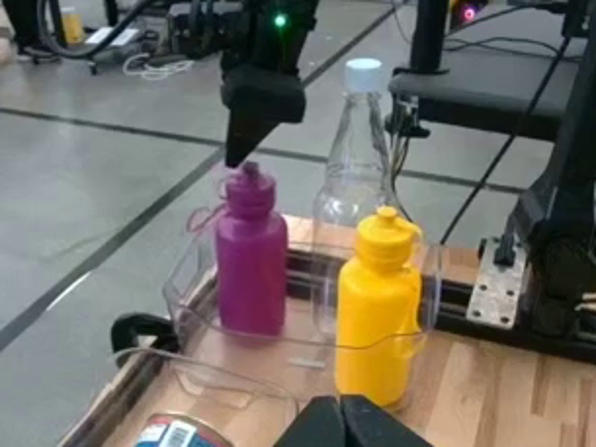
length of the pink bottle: 176 mm
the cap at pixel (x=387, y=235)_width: 48 mm
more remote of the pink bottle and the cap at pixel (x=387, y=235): The pink bottle
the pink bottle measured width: 70 mm
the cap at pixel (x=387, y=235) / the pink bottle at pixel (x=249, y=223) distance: 153 mm
